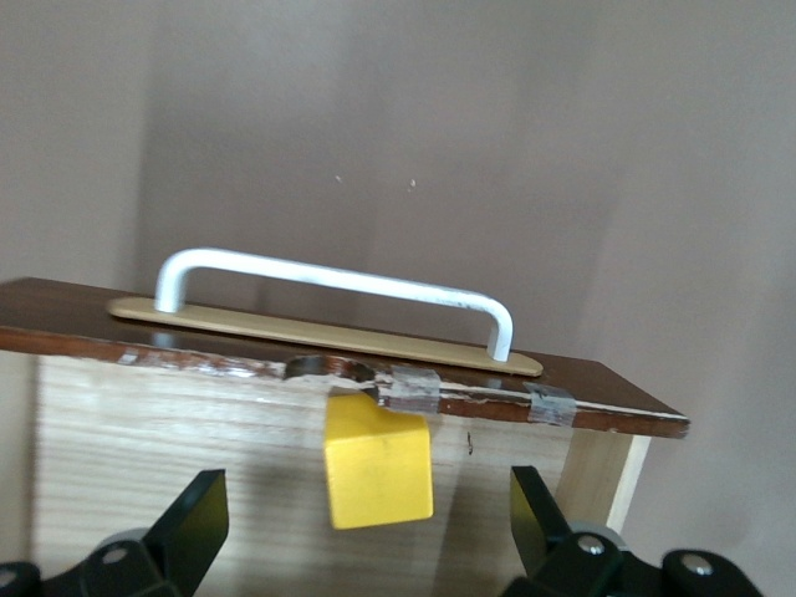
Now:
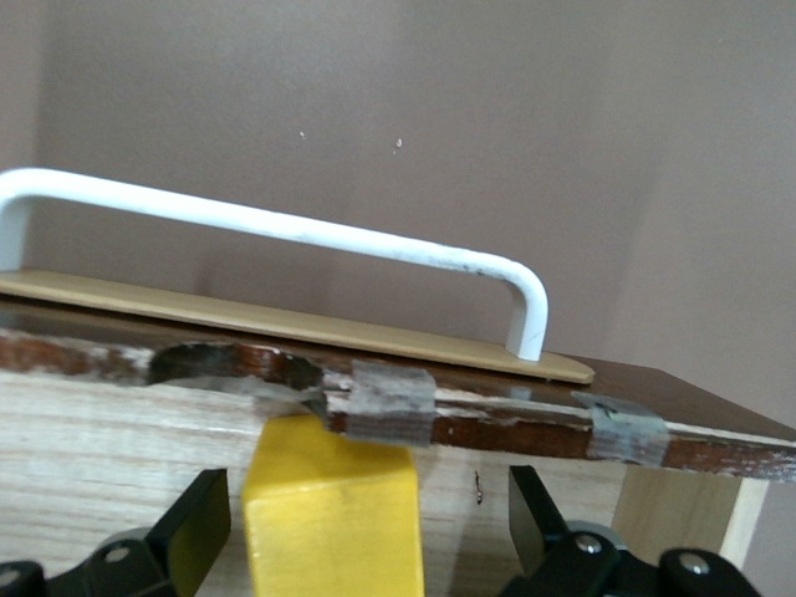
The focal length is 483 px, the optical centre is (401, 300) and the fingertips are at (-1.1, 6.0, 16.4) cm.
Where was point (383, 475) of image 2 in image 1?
[408, 432]
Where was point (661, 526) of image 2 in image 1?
[590, 467]
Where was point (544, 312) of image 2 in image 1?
[510, 331]
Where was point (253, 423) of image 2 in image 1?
[318, 400]
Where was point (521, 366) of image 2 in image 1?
[494, 365]
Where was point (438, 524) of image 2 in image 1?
[442, 467]
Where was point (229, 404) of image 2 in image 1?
[302, 388]
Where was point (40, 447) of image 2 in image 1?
[181, 415]
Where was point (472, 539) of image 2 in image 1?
[465, 478]
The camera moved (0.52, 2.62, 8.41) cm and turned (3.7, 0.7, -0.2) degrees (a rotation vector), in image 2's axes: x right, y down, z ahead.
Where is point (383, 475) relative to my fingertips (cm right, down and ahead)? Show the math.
In image 1: (408, 432)
Lens distortion: small
Corrected for the turn = (408, 432) rotated by (-3.7, -0.7, 0.2) degrees = (402, 466)
Disparity in x = 402 - 383 = 19 px
Pixels from centre = 402 - 401 = 1 px
Depth = (focal length * move right - pixels from centre * move ahead) / disparity = (483 * 0.52 - 1 * 8.41) / 19 = (251.16 - 8.41) / 19 = 242.75 / 19 = 12.8 cm
Right of the camera = (x - centre x) * depth / focal length = (383 - 401) * 12.8 / 483 = -0.5 cm
Down from the camera = (y - centre y) * depth / focal length = (475 - 300) * 12.8 / 483 = 4.6 cm
From the fingertips = (right, down, depth) - fingertips = (-0.5, 4.6, 12.8) - (-1.1, 6.0, 16.4) = (0.6, -1.4, -3.6) cm
Would closing now pinch that exact spot? maybe
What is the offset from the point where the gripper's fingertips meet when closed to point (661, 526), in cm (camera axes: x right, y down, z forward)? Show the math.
In image 1: (590, 467)
Lens distortion: small
Corrected for the turn = (590, 467) rotated by (-3.7, -0.7, 0.2) degrees = (587, 503)
Disparity in x = 587 - 661 = -74 px
Pixels from centre = 587 - 401 = 186 px
Depth = (focal length * move right - pixels from centre * move ahead) / disparity = (483 * 0.52 - 186 * 8.41) / (-74) = (251.16 - 1564.26) / (-74) = -1313.1 / (-74) = 17.7 cm
Right of the camera = (x - centre x) * depth / focal length = (661 - 401) * 17.7 / 483 = 9.5 cm
Down from the camera = (y - centre y) * depth / focal length = (526 - 300) * 17.7 / 483 = 8.3 cm
From the fingertips = (right, down, depth) - fingertips = (9.5, 8.3, 17.7) - (-1.1, 6.0, 16.4) = (10.6, 2.3, 1.3) cm
Would closing now pinch that exact spot? no
